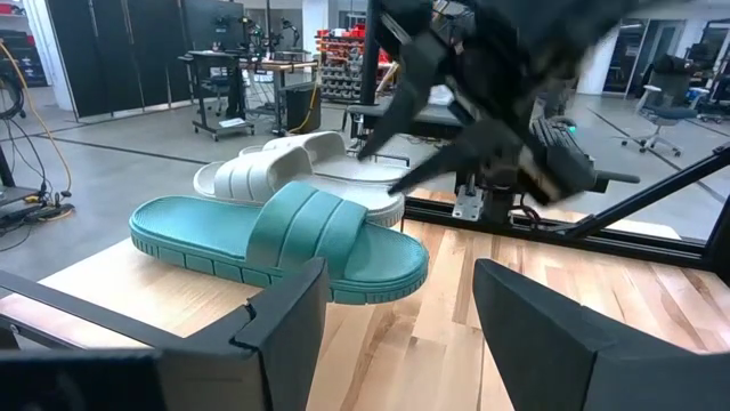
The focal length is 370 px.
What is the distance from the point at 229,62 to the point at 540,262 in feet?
12.879

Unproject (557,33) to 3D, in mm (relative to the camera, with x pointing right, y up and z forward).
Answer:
(91, 84, 175)

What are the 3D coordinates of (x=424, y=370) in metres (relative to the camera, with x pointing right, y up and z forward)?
(0.064, -0.181, 0.414)

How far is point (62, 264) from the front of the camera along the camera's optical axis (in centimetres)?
187.9

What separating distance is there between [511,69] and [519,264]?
0.473 m

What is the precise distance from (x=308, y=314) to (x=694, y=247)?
0.821 metres

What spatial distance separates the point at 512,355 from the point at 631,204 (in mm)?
684

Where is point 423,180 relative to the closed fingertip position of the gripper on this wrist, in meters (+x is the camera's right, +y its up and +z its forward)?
(0.025, 0.037, 0.123)

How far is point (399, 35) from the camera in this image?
0.818 feet

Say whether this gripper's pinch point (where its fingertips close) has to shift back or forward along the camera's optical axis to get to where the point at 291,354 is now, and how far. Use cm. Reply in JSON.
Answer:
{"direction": "back", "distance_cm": 3.6}

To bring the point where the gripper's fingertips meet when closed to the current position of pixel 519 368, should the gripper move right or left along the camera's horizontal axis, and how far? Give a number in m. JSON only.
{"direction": "right", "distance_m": 0.023}

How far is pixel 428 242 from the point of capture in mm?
678

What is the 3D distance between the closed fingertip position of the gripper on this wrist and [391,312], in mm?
411

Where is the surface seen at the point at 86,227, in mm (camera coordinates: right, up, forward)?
(-1688, -111, 2190)

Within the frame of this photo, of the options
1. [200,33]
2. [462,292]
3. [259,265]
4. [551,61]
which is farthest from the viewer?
[200,33]

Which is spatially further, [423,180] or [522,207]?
[522,207]

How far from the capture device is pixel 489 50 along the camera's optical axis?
0.222m

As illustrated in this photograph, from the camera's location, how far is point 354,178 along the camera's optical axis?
0.445 meters

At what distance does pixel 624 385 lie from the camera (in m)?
0.052

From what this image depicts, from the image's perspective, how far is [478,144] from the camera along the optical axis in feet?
0.725

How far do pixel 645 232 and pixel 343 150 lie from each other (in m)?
0.637

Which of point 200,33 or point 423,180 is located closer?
point 423,180

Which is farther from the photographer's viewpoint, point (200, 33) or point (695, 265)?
point (200, 33)

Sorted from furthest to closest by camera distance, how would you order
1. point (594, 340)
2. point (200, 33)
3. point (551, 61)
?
point (200, 33) > point (551, 61) > point (594, 340)

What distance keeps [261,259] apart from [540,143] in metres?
0.209

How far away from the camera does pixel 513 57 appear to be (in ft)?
0.716

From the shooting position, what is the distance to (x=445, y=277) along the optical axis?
0.581 m
